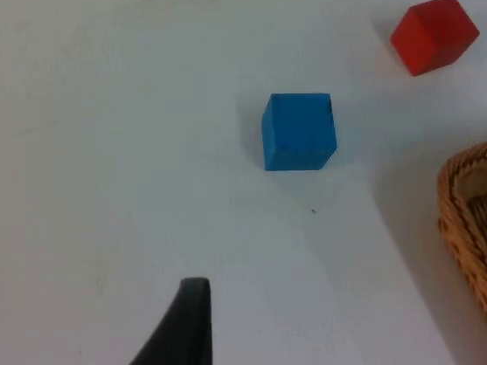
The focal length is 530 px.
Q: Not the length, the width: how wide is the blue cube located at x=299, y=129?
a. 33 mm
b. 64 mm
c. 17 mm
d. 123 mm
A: b
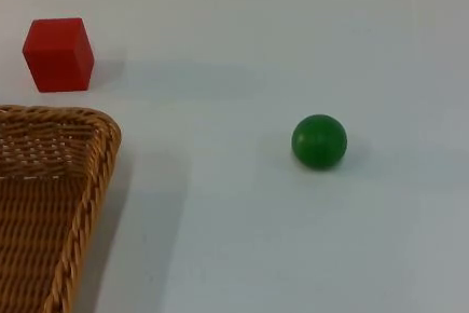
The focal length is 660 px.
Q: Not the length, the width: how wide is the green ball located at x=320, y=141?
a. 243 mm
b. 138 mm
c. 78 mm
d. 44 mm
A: d
